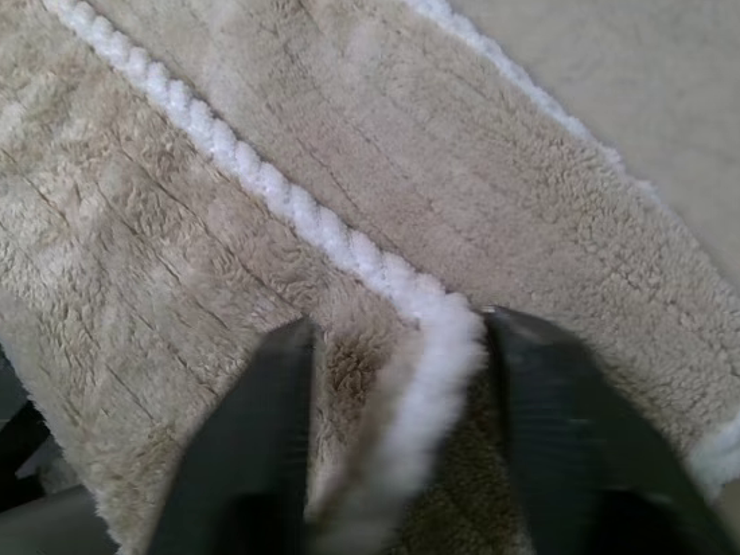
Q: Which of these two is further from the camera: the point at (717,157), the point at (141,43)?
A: point at (141,43)
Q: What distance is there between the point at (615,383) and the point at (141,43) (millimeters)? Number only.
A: 134
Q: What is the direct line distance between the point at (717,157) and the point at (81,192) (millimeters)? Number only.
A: 141
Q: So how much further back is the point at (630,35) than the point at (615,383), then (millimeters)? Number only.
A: 35
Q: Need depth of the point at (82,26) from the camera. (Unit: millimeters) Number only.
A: 139
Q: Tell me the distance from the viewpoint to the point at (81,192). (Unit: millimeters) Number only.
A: 121
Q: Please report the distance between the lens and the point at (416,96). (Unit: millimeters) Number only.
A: 123
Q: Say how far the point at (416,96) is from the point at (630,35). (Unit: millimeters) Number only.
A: 52
